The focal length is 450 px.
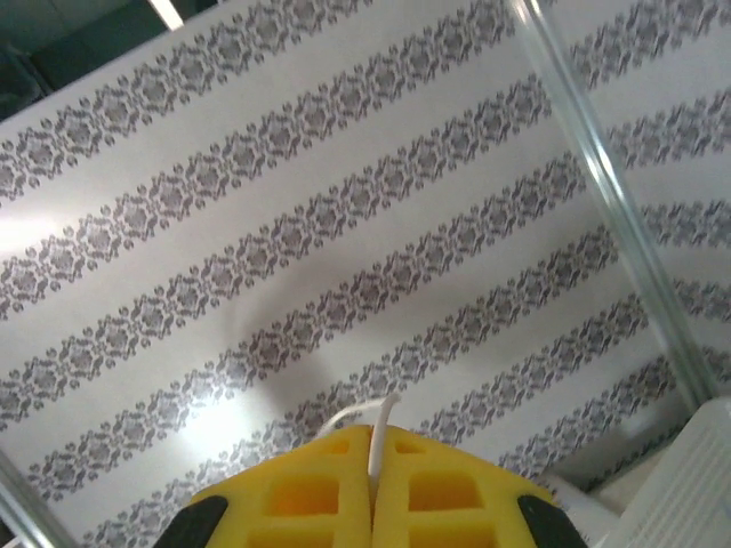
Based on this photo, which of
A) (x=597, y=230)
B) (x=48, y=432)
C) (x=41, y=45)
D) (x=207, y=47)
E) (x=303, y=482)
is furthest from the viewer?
(x=41, y=45)

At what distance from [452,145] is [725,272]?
42.6 centimetres

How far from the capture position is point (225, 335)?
68.0 cm

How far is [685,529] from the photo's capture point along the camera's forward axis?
564 millimetres

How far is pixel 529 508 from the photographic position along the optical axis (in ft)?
0.199

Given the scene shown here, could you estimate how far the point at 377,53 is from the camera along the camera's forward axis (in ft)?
2.159

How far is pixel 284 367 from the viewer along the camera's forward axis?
2.292 ft

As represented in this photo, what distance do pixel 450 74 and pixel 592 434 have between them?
2.157 feet

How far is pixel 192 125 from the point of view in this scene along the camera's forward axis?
2.076 ft

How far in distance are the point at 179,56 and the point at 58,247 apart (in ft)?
1.042

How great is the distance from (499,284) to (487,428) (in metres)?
0.248

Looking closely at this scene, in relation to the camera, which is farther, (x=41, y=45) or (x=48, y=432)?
(x=41, y=45)

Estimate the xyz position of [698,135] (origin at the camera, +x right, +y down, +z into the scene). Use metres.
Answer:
(0.413, -0.179, 0.552)

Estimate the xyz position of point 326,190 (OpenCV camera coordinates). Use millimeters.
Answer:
(-59, -133, 674)

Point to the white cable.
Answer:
(383, 413)

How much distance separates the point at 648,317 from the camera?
0.778 meters

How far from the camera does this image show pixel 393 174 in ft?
2.249

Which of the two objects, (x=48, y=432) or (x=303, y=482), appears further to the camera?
(x=48, y=432)
